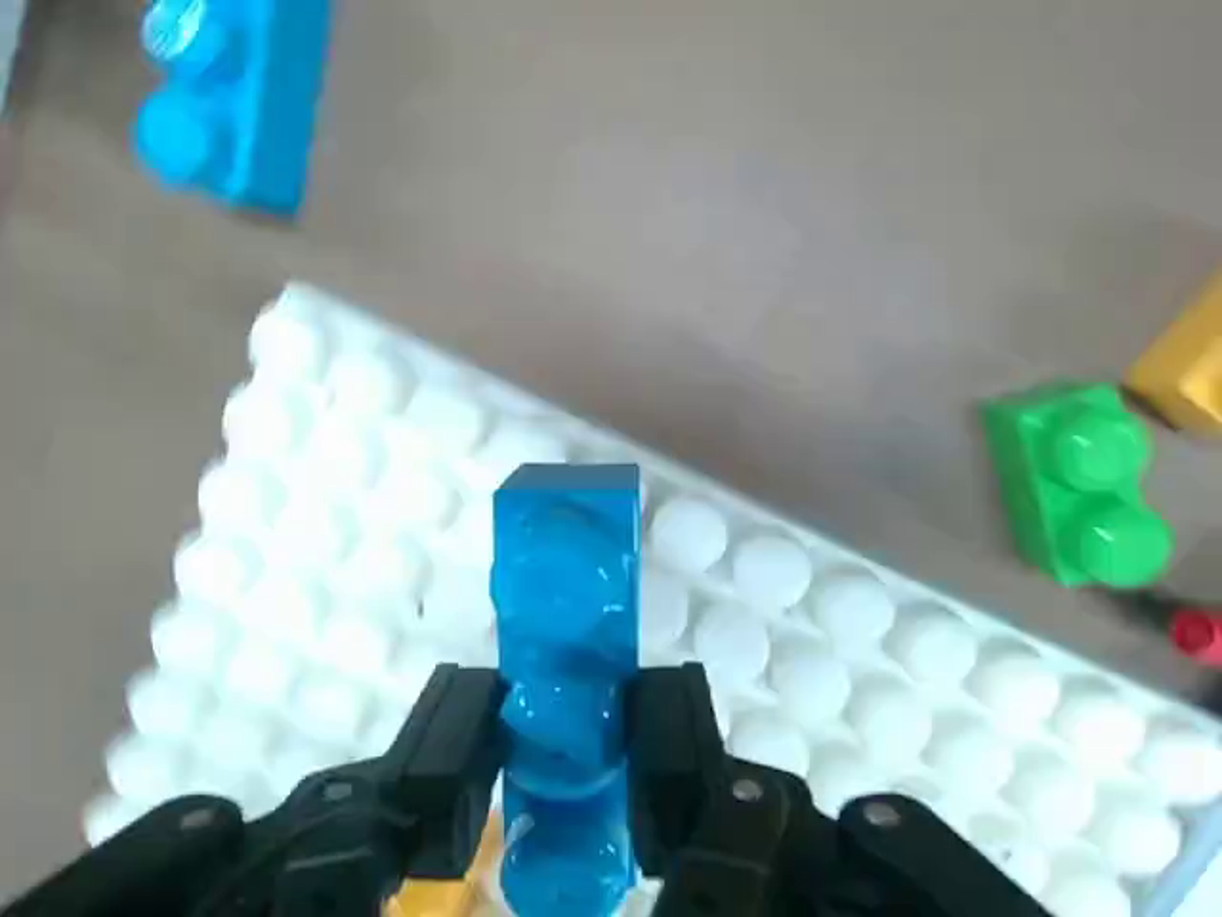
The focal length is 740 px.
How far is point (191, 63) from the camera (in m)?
0.232
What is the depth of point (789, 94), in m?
0.263
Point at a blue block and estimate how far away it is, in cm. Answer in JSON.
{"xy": [226, 128], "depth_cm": 24.4}
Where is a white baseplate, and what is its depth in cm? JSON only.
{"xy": [333, 568], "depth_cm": 28.1}
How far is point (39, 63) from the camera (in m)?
0.291
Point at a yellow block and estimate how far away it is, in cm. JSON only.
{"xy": [1177, 373], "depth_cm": 24.0}
